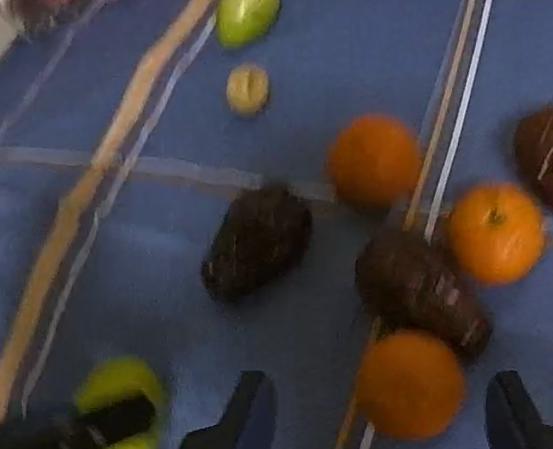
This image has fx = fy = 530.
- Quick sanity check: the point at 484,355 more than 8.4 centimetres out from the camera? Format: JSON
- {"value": true}
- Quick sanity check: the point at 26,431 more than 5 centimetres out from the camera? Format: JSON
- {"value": true}
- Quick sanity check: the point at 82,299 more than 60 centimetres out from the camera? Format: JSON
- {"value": false}
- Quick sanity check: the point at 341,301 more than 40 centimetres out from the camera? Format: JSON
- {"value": false}
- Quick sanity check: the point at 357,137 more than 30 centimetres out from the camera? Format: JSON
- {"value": false}
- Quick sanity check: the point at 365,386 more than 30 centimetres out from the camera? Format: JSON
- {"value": false}
